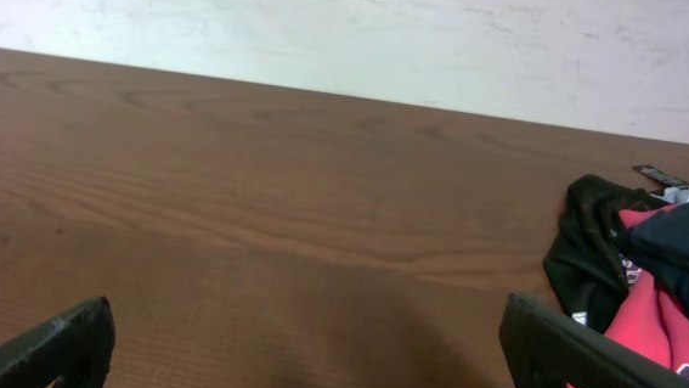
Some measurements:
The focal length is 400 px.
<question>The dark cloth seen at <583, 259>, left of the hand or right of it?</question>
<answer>Easy: right.</answer>
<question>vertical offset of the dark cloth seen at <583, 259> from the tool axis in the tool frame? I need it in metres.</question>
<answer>Move the gripper 0.131 metres down.</answer>
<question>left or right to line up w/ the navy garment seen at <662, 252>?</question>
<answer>Should be right.</answer>
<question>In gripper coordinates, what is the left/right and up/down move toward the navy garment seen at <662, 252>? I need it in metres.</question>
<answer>Go 0.281 metres right and 0.106 metres down.</answer>
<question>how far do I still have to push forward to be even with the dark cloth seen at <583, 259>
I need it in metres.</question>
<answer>About 0.213 metres along the axis.</answer>
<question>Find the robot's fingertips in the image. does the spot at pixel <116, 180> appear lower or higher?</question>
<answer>In the image, the spot at pixel <116, 180> appears higher than the robot's fingertips.</answer>
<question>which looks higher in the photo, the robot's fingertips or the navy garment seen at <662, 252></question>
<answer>The navy garment seen at <662, 252> is higher in the photo.</answer>
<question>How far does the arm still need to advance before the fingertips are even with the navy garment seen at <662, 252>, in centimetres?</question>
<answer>Something like 18.7 centimetres.</answer>
